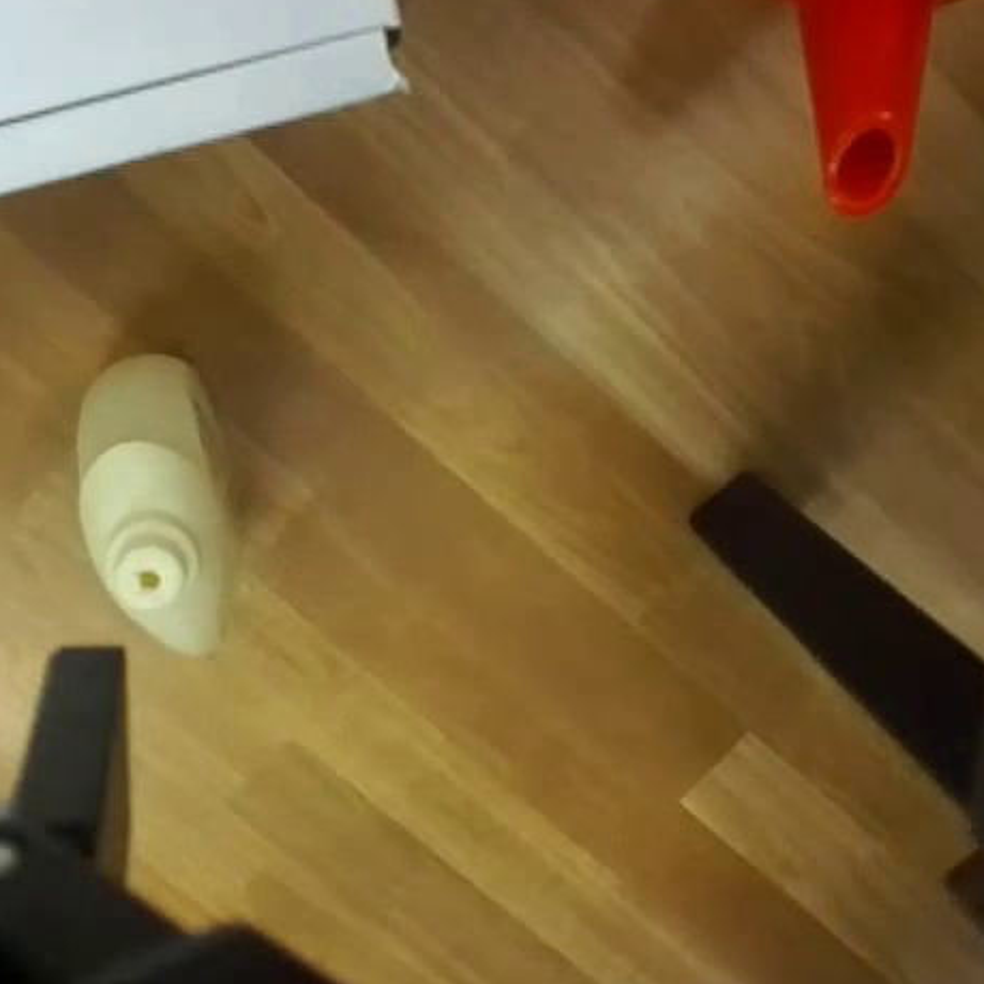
For the bottle, the width is 0.030 meters.
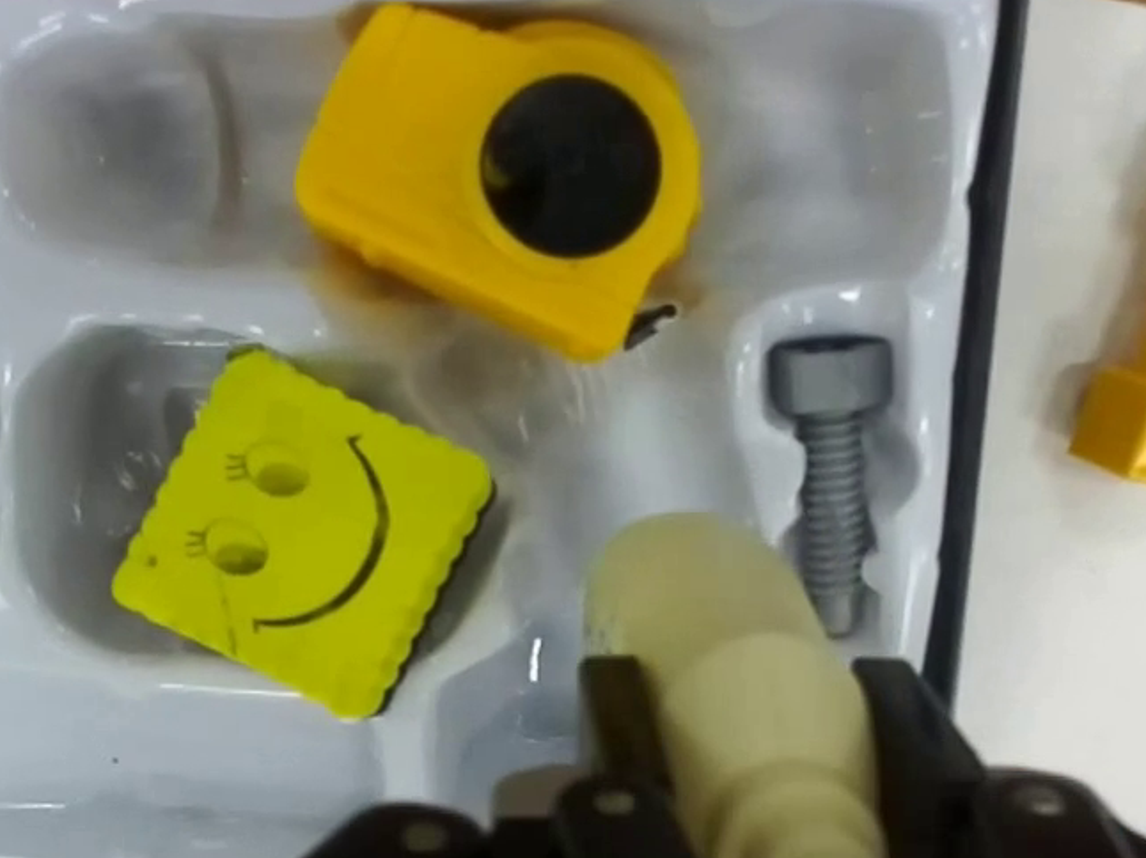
For the smiling yellow block, the width is 0.050 meters.
